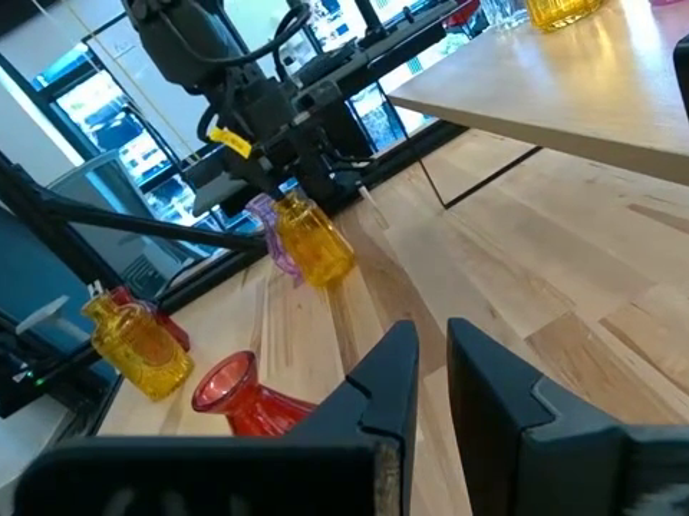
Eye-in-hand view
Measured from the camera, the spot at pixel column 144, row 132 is three hundred forty-seven centimetres away.
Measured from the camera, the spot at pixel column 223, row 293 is seventy-three centimetres away.
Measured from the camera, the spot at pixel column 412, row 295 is forty-three centimetres away.
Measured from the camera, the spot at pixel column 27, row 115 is three hundred twelve centimetres away.
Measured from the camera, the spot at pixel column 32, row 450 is three hundred centimetres away.
